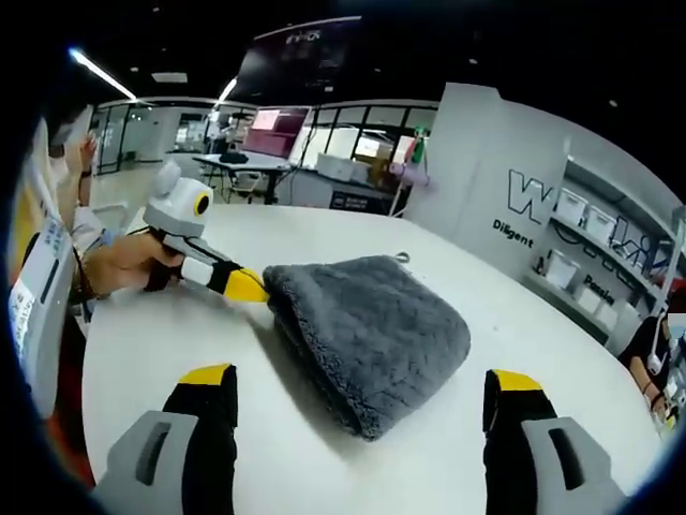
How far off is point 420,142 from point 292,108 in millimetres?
1970

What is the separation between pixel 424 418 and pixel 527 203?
2632 mm

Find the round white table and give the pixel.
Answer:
(139, 342)

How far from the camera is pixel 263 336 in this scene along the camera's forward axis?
224mm

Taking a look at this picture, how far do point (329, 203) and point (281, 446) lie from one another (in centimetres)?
227.8

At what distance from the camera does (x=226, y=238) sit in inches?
15.66

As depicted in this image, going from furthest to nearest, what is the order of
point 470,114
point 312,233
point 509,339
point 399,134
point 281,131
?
point 399,134 → point 470,114 → point 281,131 → point 312,233 → point 509,339

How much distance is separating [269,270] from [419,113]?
162.25 inches

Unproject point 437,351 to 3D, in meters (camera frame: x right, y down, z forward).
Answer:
(0.076, 0.077, 0.191)

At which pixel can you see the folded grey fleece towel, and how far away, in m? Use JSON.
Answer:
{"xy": [370, 326], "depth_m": 0.198}

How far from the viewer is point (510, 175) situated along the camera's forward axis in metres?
1.964

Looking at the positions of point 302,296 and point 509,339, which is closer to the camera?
point 302,296

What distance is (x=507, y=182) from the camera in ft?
6.597

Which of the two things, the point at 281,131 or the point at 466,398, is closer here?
the point at 466,398

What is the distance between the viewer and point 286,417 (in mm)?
151

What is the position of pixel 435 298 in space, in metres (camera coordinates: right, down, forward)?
(0.092, 0.035, 0.249)

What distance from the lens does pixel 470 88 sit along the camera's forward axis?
1.928 m

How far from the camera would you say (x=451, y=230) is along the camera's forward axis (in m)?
2.537

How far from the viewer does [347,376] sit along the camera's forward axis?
156 mm
